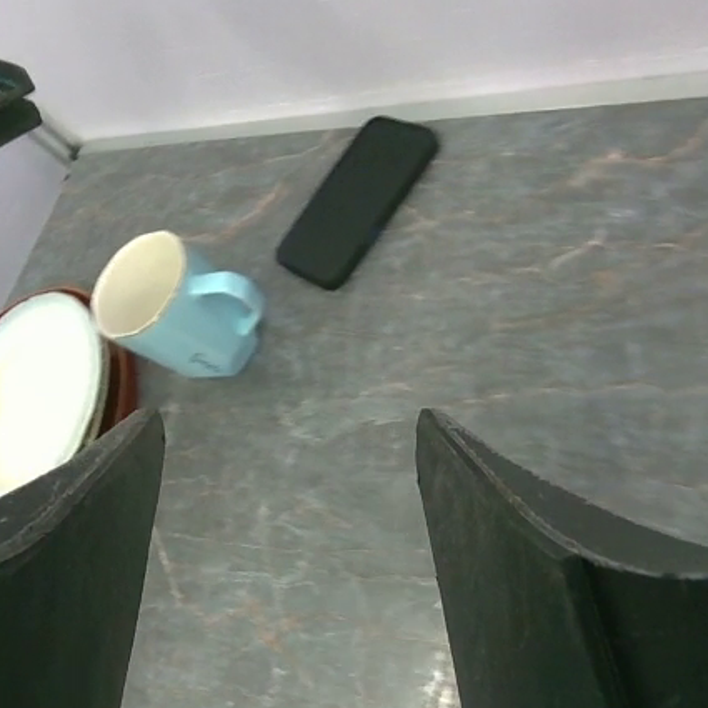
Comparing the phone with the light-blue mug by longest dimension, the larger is the phone.
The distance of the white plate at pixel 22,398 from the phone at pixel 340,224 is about 12.6 inches.
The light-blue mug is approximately 3.1 inches in width.
